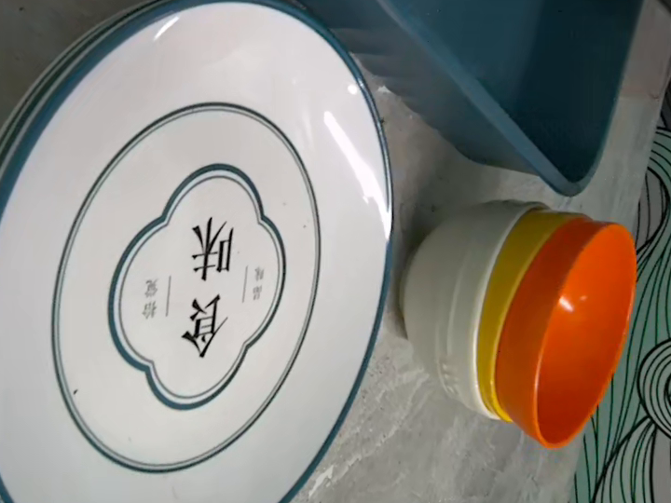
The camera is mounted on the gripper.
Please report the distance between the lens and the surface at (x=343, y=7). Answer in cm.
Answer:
Around 23cm
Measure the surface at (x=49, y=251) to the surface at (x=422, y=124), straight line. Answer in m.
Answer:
Around 0.25m
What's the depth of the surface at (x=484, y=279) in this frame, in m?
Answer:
Around 0.33m
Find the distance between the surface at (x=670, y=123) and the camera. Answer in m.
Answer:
Around 0.85m
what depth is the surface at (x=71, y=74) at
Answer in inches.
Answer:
Around 6in
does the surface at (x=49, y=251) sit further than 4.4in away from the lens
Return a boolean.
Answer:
True
